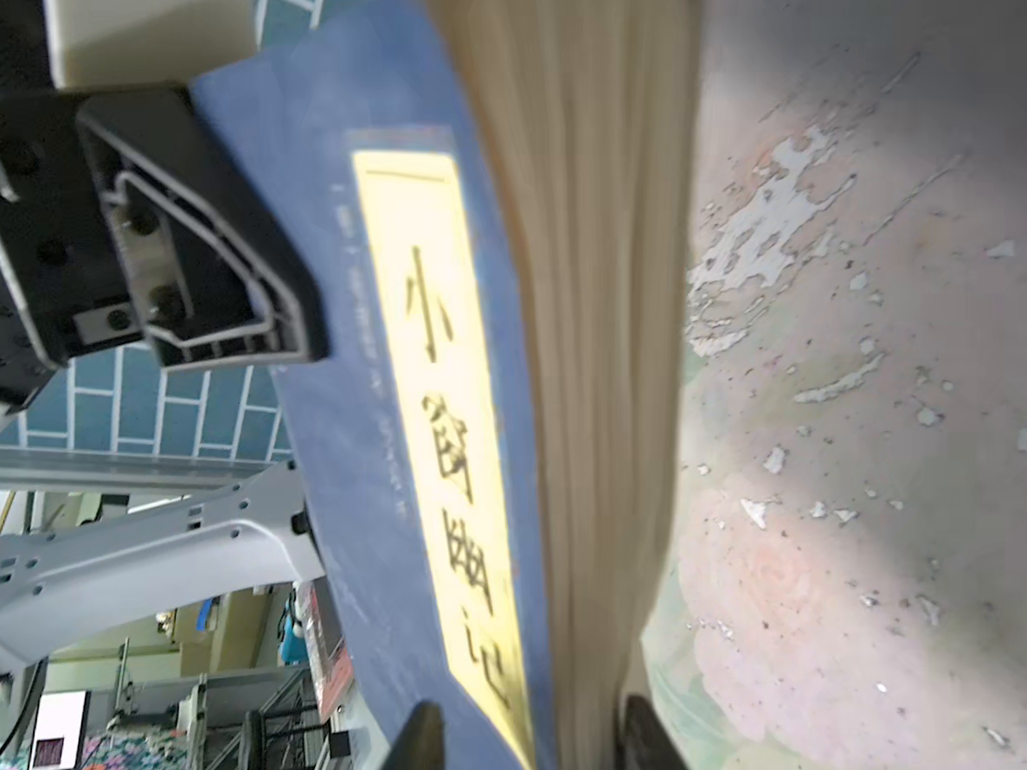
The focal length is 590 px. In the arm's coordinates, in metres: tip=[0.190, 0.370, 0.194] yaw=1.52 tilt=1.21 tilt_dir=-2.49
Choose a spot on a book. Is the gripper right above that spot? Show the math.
Book: at (395, 389)
Going straight down, the gripper lands at: (534, 725)
Gap right in the image ≈ 0.002 m
Gap up in the image ≈ 0.050 m
Image right, in the arm's axes = (cos(yaw), sin(yaw)) = (cos(1.52), sin(1.52)) = (0.051, 0.999)
Image up, in the arm's axes = (-sin(yaw), cos(yaw)) = (-0.999, 0.051)
Move = gap right × image right + gap up × image up = 0.002 × (0.051, 0.999) + 0.050 × (-0.999, 0.051) = (-0.050, 0.005) m
Target = tip + move = (0.190, 0.370) + (-0.050, 0.005) = (0.140, 0.375) m
Distance to move = √((-0.050)² + 0.005²) = 0.050 m
Lined up (within 0.02 m)? 0.050 ≥ 0.02, so no
